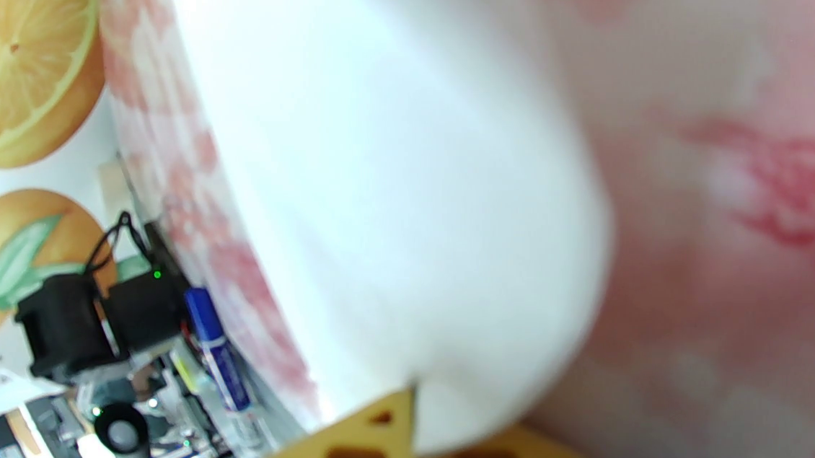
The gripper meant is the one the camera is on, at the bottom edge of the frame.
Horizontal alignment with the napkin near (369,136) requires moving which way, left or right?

Relative to my fingers, the napkin near (369,136) is on my left.

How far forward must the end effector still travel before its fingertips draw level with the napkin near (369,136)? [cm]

Moving straight along its axis, the tool tip reaches the level of the napkin near (369,136) after 1.3 cm.

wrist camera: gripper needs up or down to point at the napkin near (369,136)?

From the wrist cam's viewpoint, getting the tool on the napkin near (369,136) means going up.

